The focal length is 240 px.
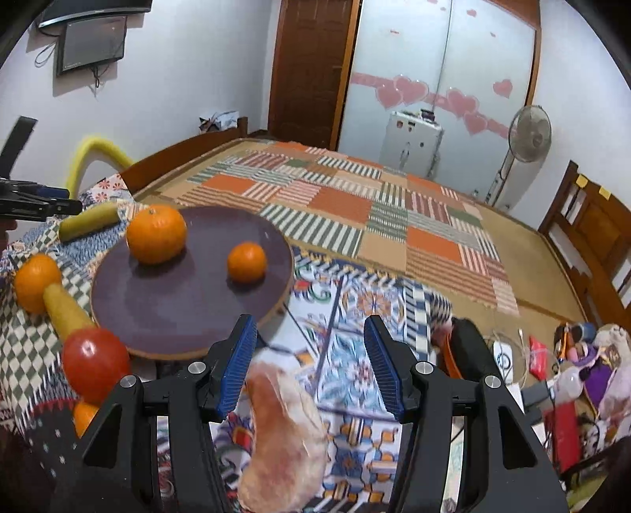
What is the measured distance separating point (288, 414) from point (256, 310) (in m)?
0.080

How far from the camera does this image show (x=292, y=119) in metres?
2.420

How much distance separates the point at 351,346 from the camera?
0.183 meters

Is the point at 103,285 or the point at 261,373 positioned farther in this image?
the point at 103,285

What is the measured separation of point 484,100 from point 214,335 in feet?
7.264

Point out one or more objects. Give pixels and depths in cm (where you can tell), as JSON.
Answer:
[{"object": "red tomato", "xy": [96, 363]}, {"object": "small orange", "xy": [247, 261], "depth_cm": 19.1}, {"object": "loose orange", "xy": [36, 282]}, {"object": "dark purple plate", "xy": [185, 308], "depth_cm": 17.8}, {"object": "patterned cloth", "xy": [347, 316], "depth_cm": 20.5}]

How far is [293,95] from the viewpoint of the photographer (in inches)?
87.66

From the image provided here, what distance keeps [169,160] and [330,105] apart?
6.632 feet

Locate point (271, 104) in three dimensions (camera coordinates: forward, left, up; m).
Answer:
(2.359, 0.430, 1.801)

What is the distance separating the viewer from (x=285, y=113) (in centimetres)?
239.1

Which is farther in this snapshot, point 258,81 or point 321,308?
point 258,81

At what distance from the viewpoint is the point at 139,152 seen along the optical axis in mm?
1162

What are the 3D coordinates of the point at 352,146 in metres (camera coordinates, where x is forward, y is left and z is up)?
(1.883, -0.374, 0.981)

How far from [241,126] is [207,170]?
519 mm

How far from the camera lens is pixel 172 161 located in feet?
2.685

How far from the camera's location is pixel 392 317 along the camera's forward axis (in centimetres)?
20.8

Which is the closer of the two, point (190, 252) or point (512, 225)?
point (190, 252)

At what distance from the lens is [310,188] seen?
81.1 centimetres
